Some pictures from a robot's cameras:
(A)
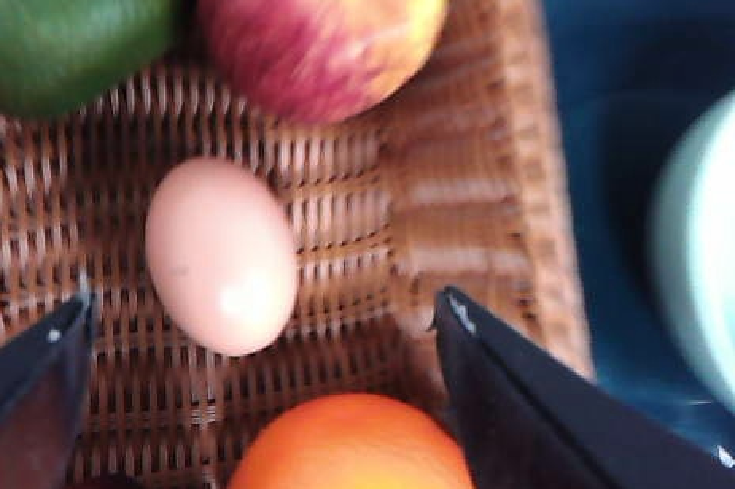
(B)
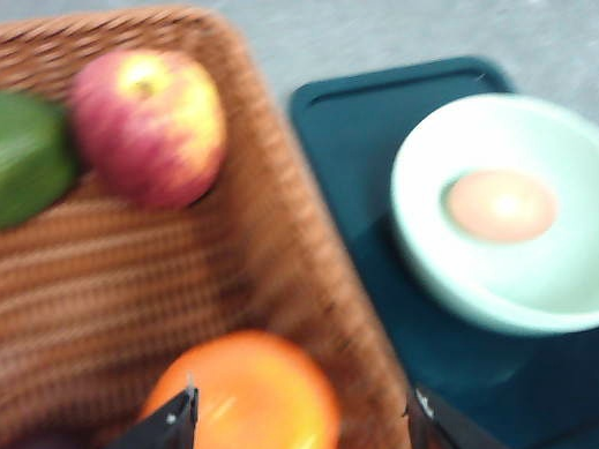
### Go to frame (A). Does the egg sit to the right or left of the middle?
left

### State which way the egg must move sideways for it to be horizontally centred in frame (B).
left

